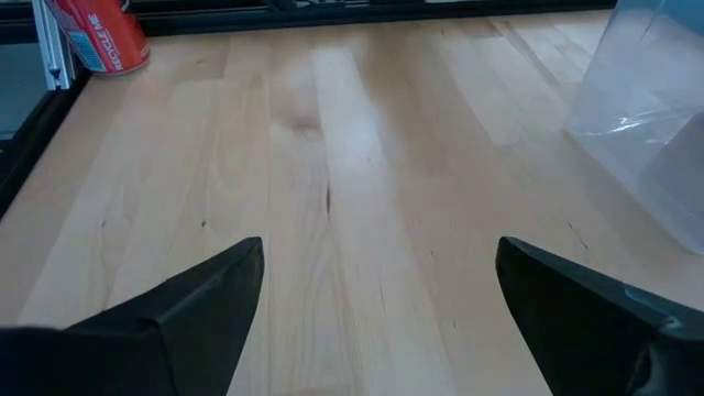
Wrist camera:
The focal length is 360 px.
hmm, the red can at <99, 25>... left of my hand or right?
Hmm, left.

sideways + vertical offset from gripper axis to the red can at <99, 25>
It's 24.4 centimetres left and 9.1 centimetres up in the gripper's frame.

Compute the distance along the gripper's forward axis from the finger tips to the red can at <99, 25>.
Approximately 26.7 centimetres.

